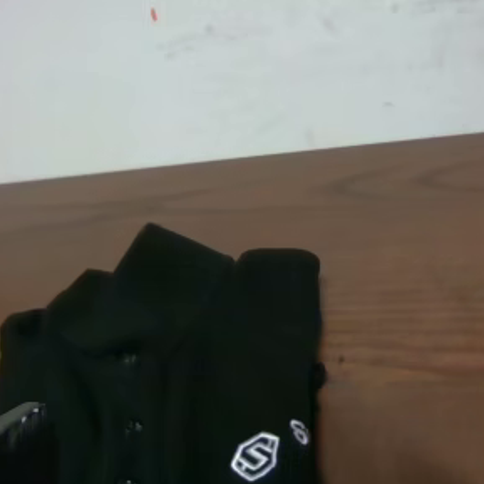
Operator: Range to the small white logo @ <255, 454>? Tell me briefly.
Robot: About 24.3cm from the camera.
Operator: Could you tell me the width of the small white logo @ <255, 454>? Answer in a sentence.
Robot: It's about 1.9cm across.
